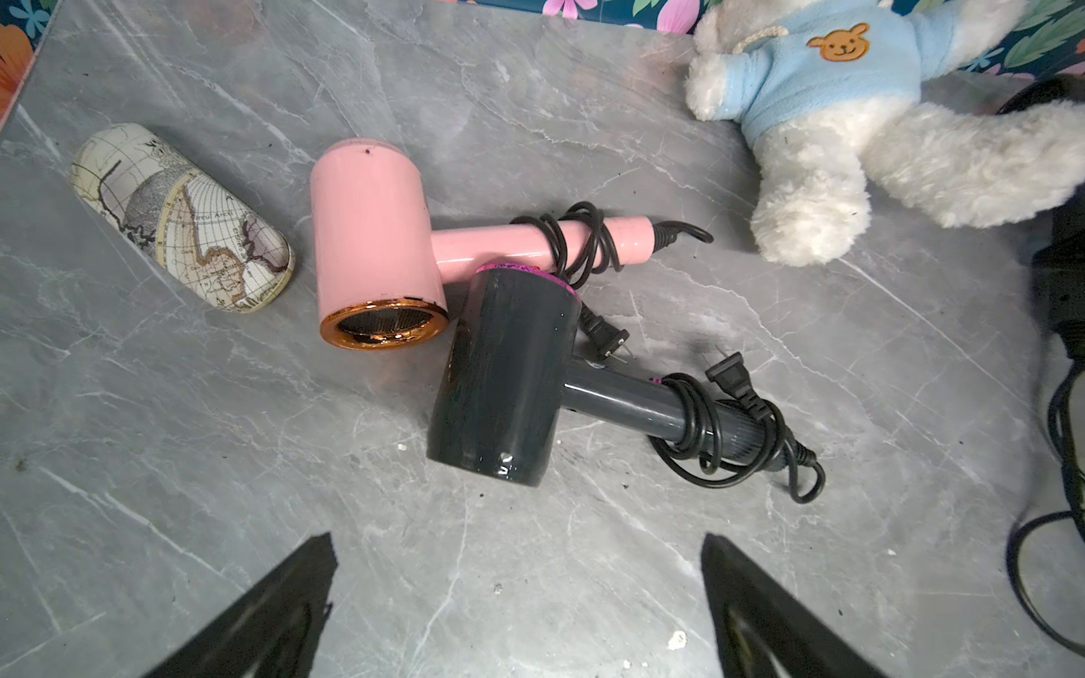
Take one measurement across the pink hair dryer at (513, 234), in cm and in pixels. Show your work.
True span ≈ 26.1 cm
Endpoints: (315, 247), (686, 224)
Span in pixels = √((686 - 315)² + (247 - 224)²) = 372 px
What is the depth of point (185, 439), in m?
0.237
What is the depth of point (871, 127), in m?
0.291
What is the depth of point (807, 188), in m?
0.263
